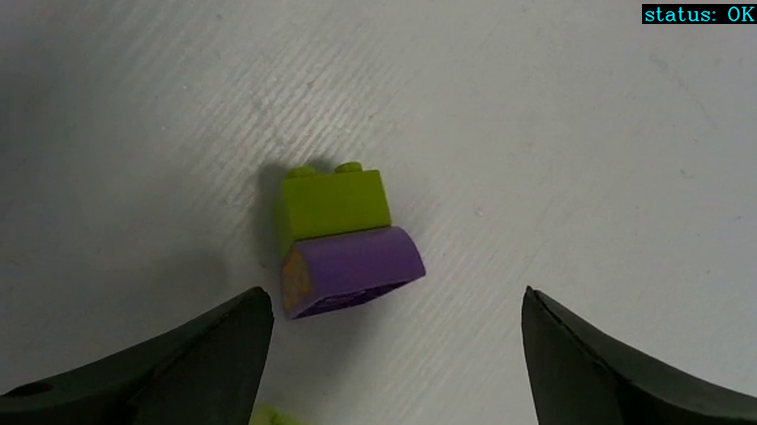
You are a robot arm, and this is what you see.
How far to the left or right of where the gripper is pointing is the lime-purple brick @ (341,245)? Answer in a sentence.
In the left-right direction, the lime-purple brick @ (341,245) is displaced from the claw by 0.6 inches to the left.
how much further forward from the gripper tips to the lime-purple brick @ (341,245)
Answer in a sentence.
The gripper's remaining advance to be level with the lime-purple brick @ (341,245) is 0.4 inches.
